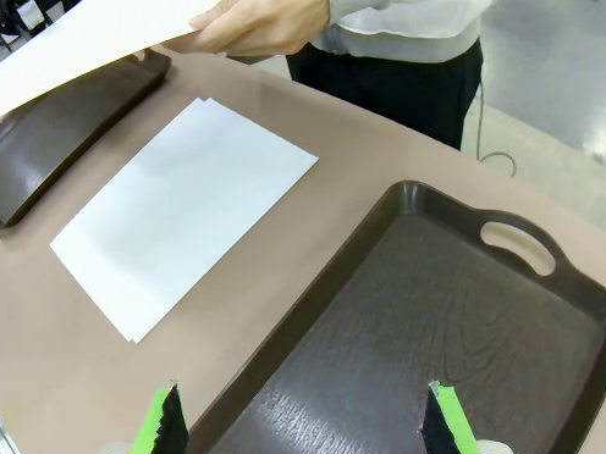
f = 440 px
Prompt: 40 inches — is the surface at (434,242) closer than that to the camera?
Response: yes

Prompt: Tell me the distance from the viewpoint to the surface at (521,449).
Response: 12.4 inches

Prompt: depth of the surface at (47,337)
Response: 18.0 inches

